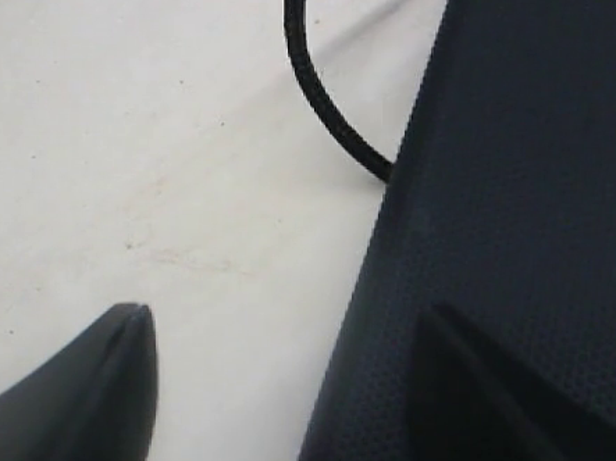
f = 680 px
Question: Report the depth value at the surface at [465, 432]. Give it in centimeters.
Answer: 9.3 cm

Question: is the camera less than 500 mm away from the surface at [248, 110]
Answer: yes

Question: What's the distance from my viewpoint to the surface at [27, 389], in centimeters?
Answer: 8.4 cm

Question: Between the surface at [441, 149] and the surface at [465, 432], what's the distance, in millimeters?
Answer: 60 mm

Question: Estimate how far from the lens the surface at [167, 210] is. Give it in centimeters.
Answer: 21.8 cm

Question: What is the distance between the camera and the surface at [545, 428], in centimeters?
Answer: 7.8 cm

